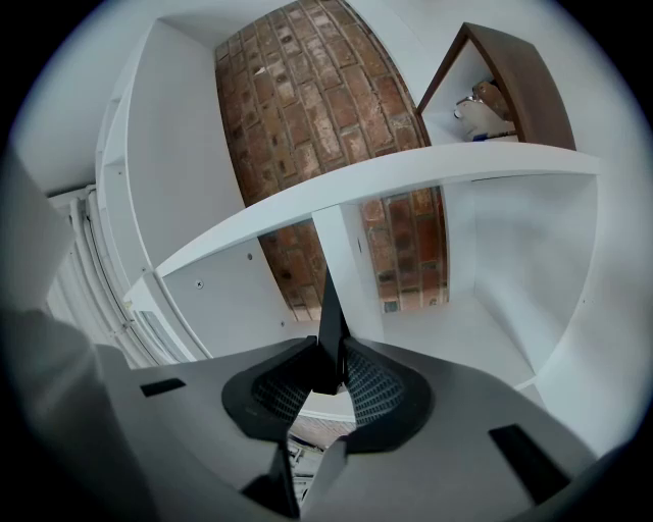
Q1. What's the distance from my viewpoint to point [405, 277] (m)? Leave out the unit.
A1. 0.382

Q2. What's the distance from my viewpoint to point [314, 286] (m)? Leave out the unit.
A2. 0.451

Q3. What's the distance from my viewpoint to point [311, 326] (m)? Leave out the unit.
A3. 0.376

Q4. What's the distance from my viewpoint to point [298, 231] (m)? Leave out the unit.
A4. 0.399

